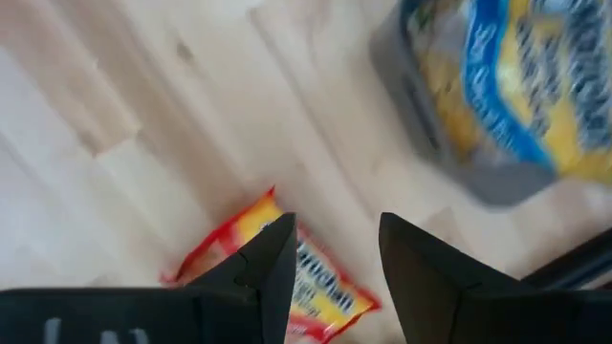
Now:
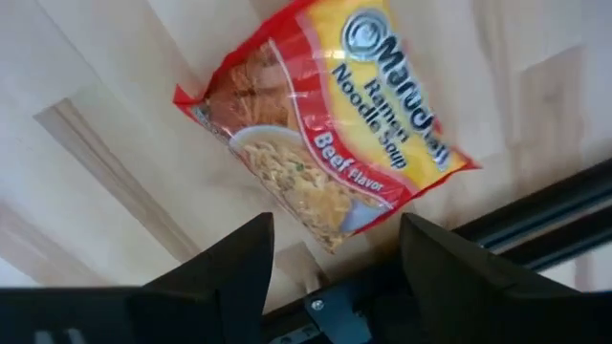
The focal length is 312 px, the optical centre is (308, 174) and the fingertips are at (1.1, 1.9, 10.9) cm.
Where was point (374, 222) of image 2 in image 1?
out of view
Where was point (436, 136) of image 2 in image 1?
[341, 287]
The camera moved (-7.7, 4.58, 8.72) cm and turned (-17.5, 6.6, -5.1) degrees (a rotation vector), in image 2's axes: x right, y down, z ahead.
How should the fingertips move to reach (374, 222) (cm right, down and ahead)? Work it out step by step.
Same point in image 1: out of view, so can't triangulate
Estimated depth ≈ 19.7 cm
Right of the camera = (x − centre x) × depth ÷ focal length = (374 − 308) × 19.7 ÷ 312 = 4.2 cm
Down from the camera = (y − centre y) × depth ÷ focal length = (222 − 174) × 19.7 ÷ 312 = 3.0 cm
From the fingertips = (right, down, depth) − fingertips = (4.2, 3.0, 19.7) − (1.1, 1.9, 10.9) = (3.1, 1.1, 8.8) cm
Would closing now pinch that exact spot? no
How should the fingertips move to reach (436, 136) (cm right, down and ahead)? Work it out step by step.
Same point in image 1: (341, 287)
Lens distortion: small
Corrected for the turn = (341, 287) rotated by (17.5, -6.6, 5.1) degrees = (298, 188)
Parallax in x = 298 − 436 = -138 px
Pixels from centre = 298 − 308 = -10 px
Depth = (focal length × move right − pixels from centre × move ahead) ÷ parallax = (312 × (-7.7) − (-10) × 8.72) ÷ (-138) = (-2402.4 − (-87.2)) ÷ (-138) = -2315.2 ÷ (-138) = 16.8 cm
Right of the camera = (x − centre x) × depth ÷ focal length = (436 − 308) × 16.8 ÷ 312 = 6.9 cm
Down from the camera = (y − centre y) × depth ÷ focal length = (136 − 174) × 16.8 ÷ 312 = -2.0 cm
From the fingertips = (right, down, depth) − fingertips = (6.9, -2.0, 16.8) − (1.1, 1.9, 10.9) = (5.8, -3.9, 5.9) cm
Would closing now pinch that exact spot? no
